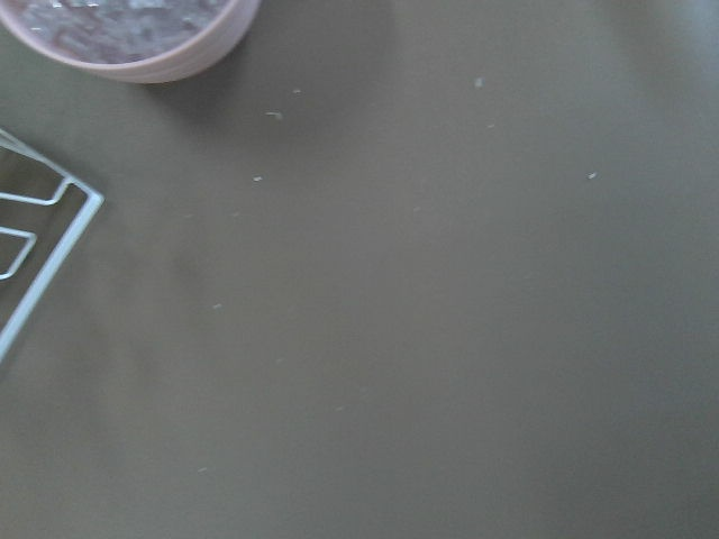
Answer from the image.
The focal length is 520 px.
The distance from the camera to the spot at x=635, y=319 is 39.9cm.
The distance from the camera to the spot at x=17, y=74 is 44.4cm.
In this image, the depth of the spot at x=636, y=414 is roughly 39.5cm.
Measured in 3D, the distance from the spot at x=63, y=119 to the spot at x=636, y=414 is 51.8cm.
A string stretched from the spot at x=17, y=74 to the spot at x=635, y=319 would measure 54.5cm.
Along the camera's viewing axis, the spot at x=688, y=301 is 39.7cm out.
